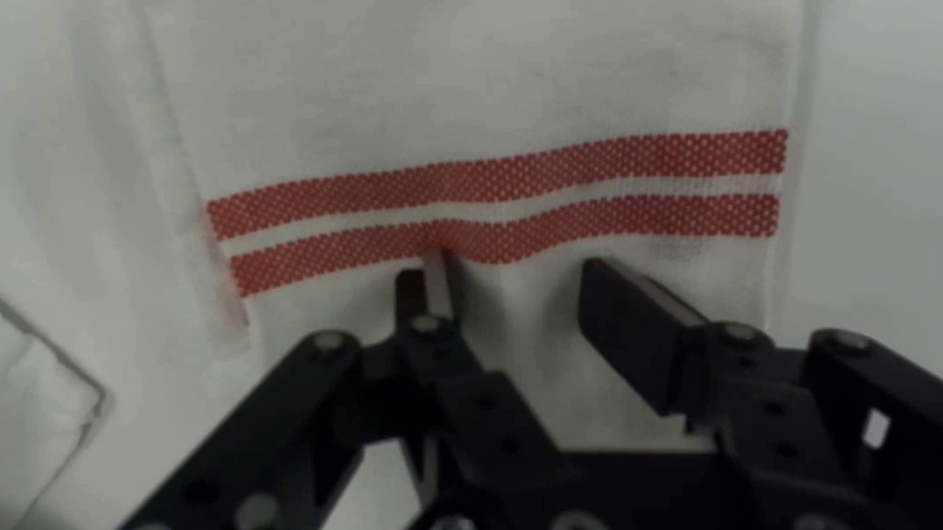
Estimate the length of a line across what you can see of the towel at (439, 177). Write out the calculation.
True size ≈ 16.2 cm
Endpoints: (161, 177), (781, 177)
Apparent size = 781 - 161 = 620 px
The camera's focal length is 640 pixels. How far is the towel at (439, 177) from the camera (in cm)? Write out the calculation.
Distance = focal length × true size / apparent size = 640 × 16.2 / 620 = 16.7 cm
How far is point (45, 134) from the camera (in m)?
0.175
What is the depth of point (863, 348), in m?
0.119
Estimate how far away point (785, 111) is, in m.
0.160
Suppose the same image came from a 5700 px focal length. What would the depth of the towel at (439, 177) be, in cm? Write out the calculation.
Distance = focal length × true size / apparent size = 5700 × 16.2 / 620 = 148.9 cm
